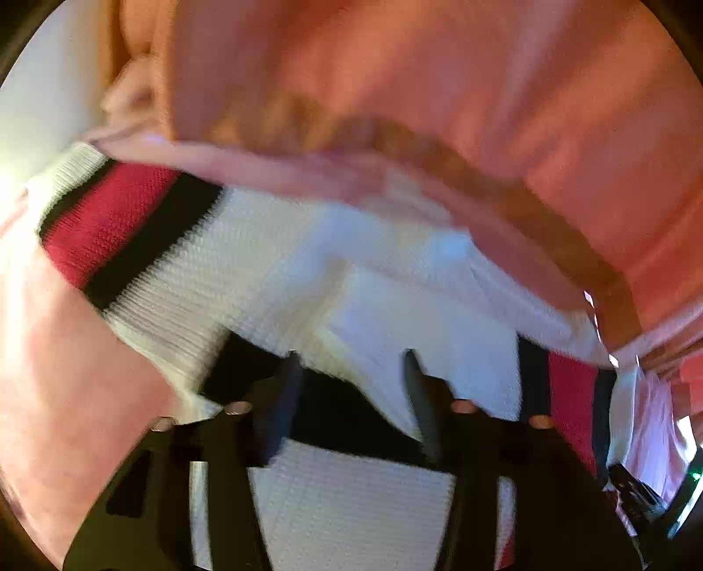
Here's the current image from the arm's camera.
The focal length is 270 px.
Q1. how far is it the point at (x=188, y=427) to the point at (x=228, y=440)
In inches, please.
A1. 0.9 in

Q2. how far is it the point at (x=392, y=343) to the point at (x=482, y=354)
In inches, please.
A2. 3.0 in

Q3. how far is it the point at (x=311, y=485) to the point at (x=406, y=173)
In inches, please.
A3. 11.2 in

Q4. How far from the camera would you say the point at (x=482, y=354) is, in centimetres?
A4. 18.6 cm

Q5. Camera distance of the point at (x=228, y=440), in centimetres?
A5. 6.2 cm

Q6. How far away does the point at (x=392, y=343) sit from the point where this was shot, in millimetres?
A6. 171 mm

